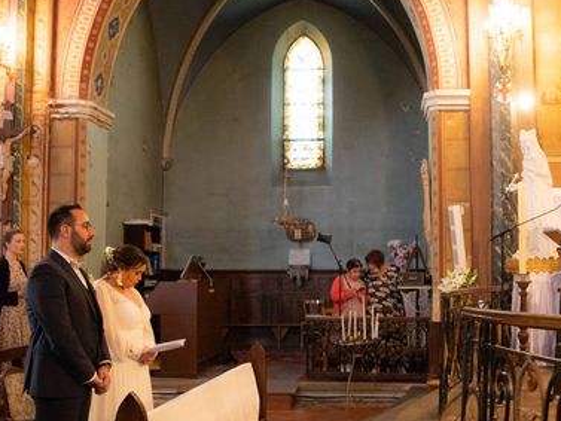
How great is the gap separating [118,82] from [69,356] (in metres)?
9.44

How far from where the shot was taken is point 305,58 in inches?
577

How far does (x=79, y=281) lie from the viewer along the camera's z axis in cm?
345

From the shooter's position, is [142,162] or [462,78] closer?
[462,78]

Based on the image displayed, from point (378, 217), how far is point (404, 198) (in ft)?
2.07

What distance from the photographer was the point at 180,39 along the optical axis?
45.4 feet

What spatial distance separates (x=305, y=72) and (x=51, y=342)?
12.0m

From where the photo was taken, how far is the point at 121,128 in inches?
478

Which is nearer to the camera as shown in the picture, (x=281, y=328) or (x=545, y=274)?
(x=545, y=274)

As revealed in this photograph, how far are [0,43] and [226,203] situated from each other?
20.8 ft

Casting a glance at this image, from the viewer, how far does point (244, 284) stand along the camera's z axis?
44.5 ft

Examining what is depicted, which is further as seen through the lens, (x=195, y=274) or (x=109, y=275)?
(x=195, y=274)

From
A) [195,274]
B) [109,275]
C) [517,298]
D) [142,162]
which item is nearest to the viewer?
[109,275]

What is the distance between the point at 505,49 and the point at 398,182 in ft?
20.5

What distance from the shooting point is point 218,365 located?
31.8 ft

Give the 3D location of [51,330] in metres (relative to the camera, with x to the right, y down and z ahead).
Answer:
(-1.02, 0.54, 3.23)

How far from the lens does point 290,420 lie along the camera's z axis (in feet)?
21.8

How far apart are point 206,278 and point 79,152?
7.49ft

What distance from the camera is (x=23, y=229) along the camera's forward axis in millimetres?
8706

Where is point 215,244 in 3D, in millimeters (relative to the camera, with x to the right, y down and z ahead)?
(-1300, 690, 14273)

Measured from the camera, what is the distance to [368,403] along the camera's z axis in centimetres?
718

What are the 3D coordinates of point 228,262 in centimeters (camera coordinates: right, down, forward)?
(-103, 104, 1416)

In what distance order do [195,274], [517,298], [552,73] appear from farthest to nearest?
[195,274] → [552,73] → [517,298]
